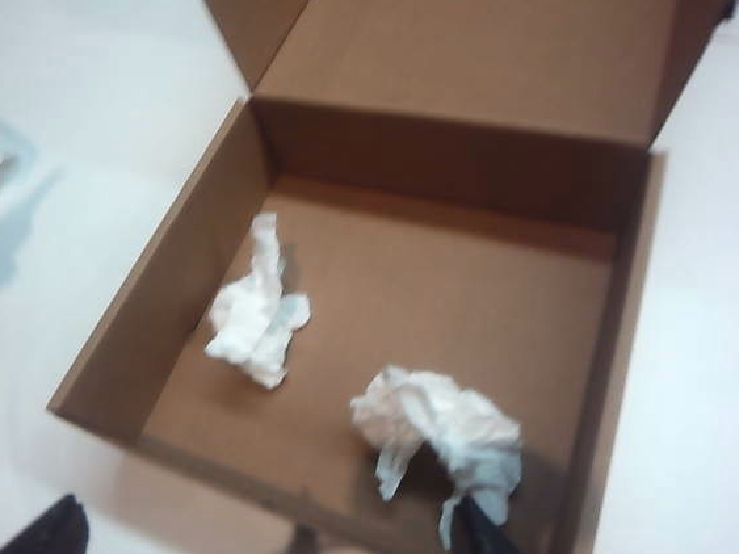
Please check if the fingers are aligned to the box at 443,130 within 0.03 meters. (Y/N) N.
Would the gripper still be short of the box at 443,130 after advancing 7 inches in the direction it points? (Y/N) Y.
